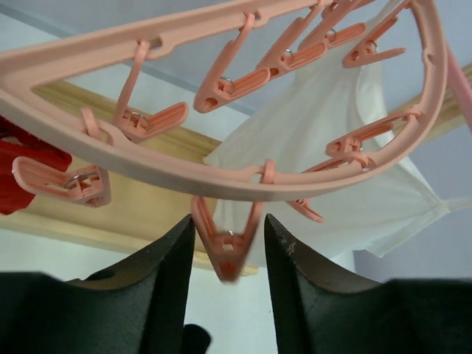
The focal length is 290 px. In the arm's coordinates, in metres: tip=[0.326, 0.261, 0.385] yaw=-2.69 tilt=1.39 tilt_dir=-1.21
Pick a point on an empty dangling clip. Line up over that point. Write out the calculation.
Empty dangling clip: pixel (227, 254)
Where the gripper would land: (228, 218)
Error right in the image ≈ -0.005 m
Error up in the image ≈ -0.022 m
Image right, in the arm's axes = (cos(yaw), sin(yaw)) = (cos(-2.69), sin(-2.69)) = (-0.900, -0.436)
Image up, in the arm's axes = (-sin(yaw), cos(yaw)) = (0.436, -0.900)
Move = error right * image right + error up * image up = -0.005 * (-0.900, -0.436) + (-0.022) * (0.436, -0.900) = (-0.005, 0.022) m
Target = tip + move = (0.326, 0.261) + (-0.005, 0.022) = (0.321, 0.283) m
Length of the move = sqrt((-0.005)^2 + 0.022^2) = 0.023 m
Lined up before moving (within 0.02 m)? 0.023 >= 0.02, so no
